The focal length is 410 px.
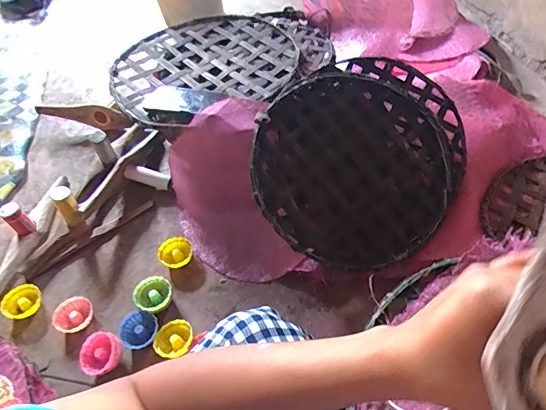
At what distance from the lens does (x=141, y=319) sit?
693 mm

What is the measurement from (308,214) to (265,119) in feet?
0.596

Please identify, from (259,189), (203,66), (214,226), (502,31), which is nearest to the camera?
(259,189)

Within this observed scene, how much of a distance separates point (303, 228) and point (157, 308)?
28.2cm

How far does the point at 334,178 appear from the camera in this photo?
28.12 inches

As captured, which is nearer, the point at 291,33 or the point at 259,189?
the point at 259,189

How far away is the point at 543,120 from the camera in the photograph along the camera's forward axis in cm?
86.1

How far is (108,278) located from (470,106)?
807 mm

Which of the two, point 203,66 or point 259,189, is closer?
point 259,189

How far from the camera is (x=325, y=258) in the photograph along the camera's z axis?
692 millimetres

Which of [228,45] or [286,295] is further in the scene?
[228,45]

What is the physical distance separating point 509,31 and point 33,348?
1.320 m

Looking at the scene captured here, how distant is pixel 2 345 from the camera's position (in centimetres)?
66.2

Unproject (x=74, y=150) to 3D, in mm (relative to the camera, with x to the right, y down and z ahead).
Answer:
(-475, -128, 1037)

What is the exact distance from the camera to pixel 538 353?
16.8cm

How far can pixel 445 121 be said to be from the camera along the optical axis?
779 millimetres

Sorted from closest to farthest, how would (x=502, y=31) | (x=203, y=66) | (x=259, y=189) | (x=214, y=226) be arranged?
(x=259, y=189) < (x=214, y=226) < (x=203, y=66) < (x=502, y=31)

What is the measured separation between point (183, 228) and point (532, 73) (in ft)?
3.144

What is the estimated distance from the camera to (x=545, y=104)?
0.965m

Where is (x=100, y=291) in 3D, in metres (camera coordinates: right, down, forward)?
(-0.311, 0.159, 0.770)

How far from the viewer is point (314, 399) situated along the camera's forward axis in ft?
0.834

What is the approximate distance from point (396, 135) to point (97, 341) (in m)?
0.606

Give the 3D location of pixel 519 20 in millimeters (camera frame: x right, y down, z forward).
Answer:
(653, -484, 1058)
